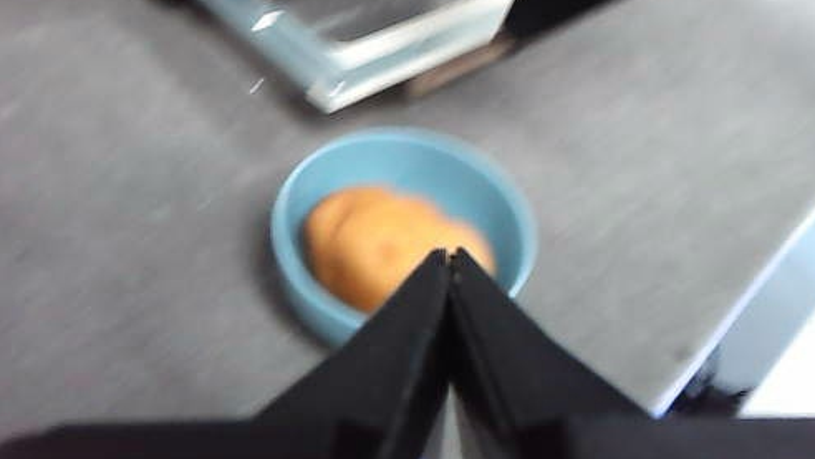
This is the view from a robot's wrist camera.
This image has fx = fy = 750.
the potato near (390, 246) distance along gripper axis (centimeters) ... 19
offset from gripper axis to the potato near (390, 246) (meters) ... left: 0.03 / down: 0.10
